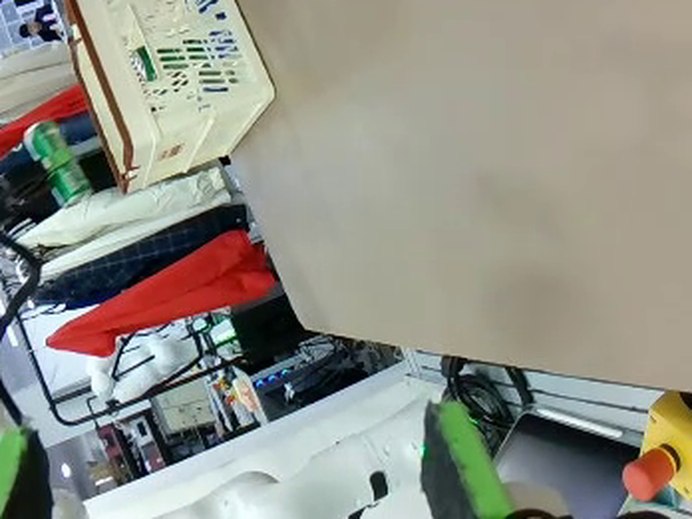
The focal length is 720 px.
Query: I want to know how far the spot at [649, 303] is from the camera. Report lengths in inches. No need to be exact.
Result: It's 17 in away.
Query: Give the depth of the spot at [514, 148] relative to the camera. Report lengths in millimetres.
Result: It's 492 mm away.
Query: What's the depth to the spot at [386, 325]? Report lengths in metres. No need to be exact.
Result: I'd say 0.88 m.
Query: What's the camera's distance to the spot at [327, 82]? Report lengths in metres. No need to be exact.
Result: About 0.74 m from the camera.
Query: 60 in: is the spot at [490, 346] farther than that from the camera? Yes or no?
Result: no
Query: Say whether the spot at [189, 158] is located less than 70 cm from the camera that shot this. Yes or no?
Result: no
